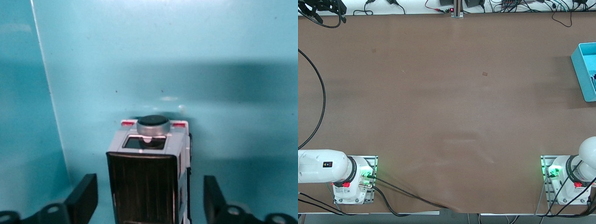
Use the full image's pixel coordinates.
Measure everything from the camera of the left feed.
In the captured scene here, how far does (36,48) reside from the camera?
0.605 ft

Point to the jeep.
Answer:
(148, 187)

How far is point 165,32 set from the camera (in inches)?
6.43

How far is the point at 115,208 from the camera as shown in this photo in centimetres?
15.4

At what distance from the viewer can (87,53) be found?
0.595ft

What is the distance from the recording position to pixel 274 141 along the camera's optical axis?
0.556 ft

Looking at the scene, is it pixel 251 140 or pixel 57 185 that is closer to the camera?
pixel 251 140

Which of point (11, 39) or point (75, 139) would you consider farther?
point (75, 139)

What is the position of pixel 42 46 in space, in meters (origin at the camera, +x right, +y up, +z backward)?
(-0.083, 0.052, -0.188)

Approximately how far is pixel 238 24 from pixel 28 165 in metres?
0.18

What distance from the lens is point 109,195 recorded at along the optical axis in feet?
0.71

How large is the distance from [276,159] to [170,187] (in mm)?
92

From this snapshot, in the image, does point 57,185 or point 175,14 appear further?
point 57,185

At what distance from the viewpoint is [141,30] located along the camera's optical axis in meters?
0.17

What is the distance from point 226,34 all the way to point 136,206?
12.7cm

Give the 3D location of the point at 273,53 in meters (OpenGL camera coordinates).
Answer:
(0.085, 0.040, -0.151)

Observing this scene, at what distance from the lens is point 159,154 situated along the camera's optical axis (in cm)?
13.6

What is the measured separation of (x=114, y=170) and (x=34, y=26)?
4.98 inches
